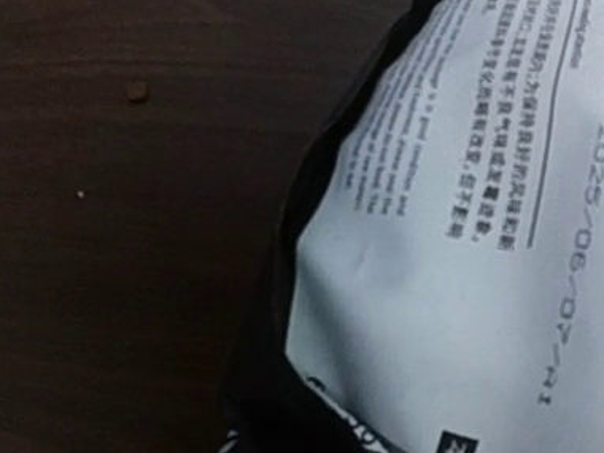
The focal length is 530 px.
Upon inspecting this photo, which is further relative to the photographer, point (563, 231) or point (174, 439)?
point (174, 439)

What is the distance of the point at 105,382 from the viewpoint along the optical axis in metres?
0.167

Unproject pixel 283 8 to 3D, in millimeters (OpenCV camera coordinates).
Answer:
(-8, -97, 227)

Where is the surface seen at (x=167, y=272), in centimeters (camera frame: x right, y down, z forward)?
(-4.7, 1.6, 18.3)

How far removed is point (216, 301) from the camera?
18.2 cm

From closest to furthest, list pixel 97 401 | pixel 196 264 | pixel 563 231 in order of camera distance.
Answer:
1. pixel 563 231
2. pixel 97 401
3. pixel 196 264

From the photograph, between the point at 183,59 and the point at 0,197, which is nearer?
the point at 0,197

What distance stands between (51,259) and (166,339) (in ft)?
0.167

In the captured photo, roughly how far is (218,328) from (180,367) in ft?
0.062

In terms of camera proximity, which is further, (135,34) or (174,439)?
(135,34)

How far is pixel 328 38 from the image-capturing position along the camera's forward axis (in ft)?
0.738

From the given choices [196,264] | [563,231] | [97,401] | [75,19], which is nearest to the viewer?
[563,231]

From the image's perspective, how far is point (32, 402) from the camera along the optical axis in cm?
16.0

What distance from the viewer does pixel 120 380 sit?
0.168 m

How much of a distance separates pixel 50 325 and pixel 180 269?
0.166ft

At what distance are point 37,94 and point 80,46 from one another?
2.8 centimetres

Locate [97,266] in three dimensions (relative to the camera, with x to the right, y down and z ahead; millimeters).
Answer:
(-72, 13, 179)

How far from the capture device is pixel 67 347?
169 mm

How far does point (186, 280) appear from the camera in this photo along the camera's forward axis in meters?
0.183

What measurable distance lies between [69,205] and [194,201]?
0.154 feet

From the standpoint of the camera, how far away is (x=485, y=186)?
0.099 meters

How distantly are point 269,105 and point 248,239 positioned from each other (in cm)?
5.6

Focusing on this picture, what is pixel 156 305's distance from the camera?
7.02 inches
